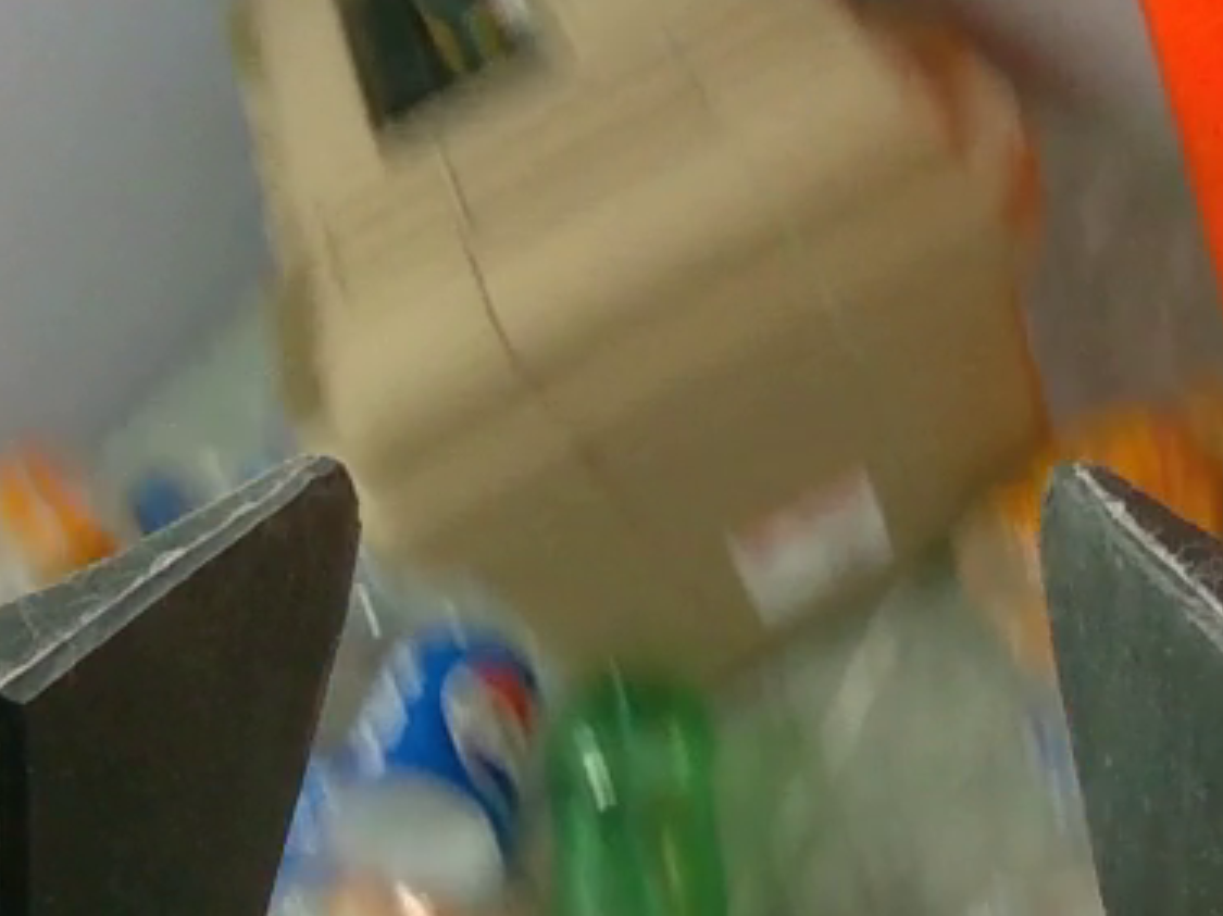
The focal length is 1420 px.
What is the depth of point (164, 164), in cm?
84.9
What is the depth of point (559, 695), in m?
0.529
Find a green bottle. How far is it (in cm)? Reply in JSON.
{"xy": [637, 907], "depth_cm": 45.6}
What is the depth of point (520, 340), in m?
0.414
